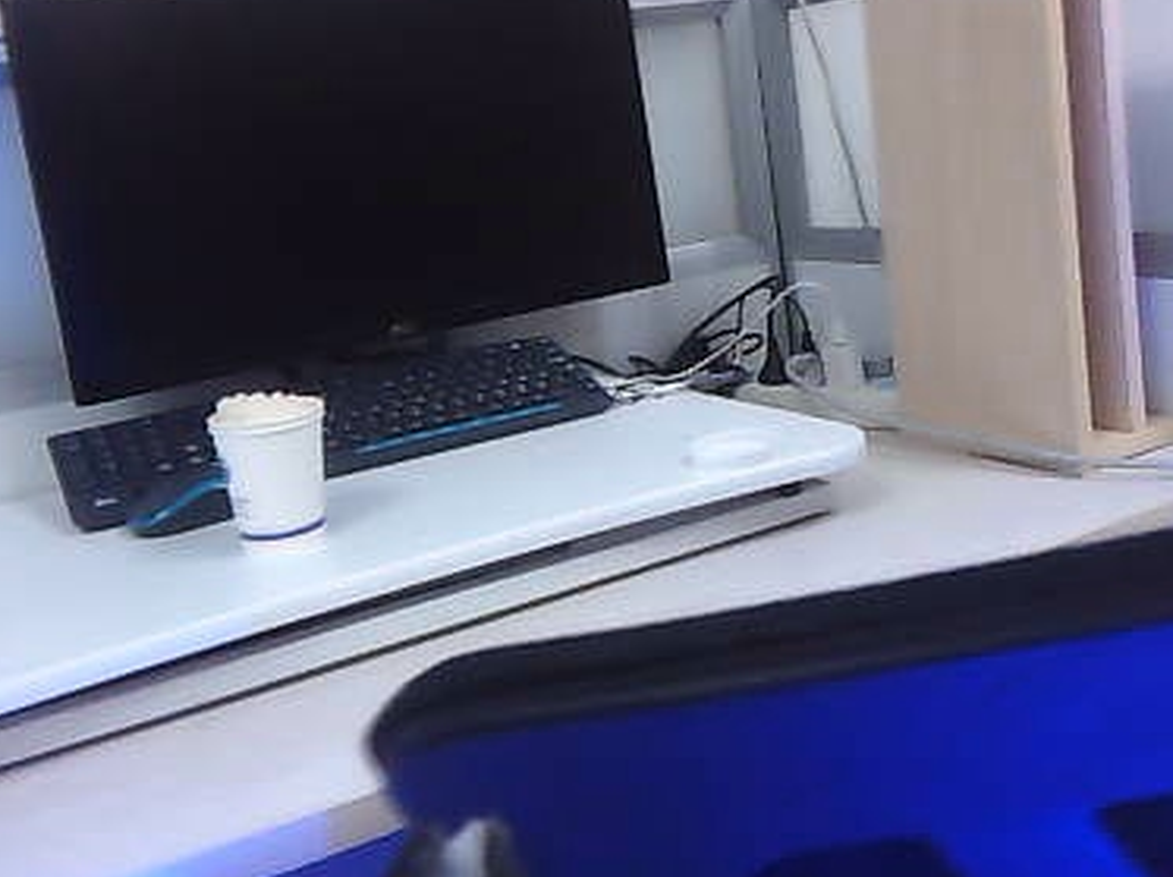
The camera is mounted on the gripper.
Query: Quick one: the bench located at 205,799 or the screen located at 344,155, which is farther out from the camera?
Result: the screen
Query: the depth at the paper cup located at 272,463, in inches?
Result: 35.6 inches
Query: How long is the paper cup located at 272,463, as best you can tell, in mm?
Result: 93 millimeters
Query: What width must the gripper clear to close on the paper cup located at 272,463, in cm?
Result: 6.3 centimeters
